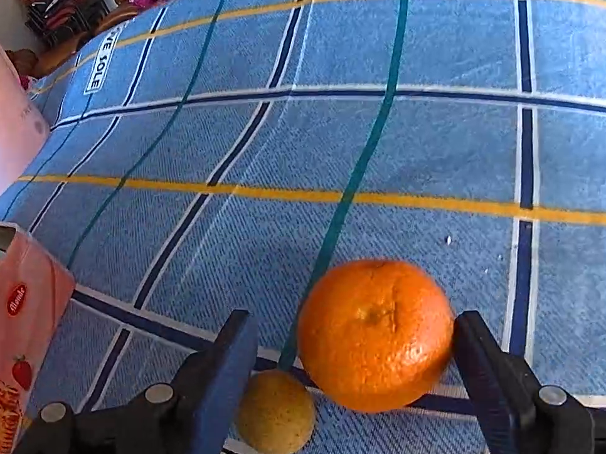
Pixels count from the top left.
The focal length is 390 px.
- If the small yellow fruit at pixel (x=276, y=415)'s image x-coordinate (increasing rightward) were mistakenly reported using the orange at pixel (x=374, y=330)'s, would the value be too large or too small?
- too large
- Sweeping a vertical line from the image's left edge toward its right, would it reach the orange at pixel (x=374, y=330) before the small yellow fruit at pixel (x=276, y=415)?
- no
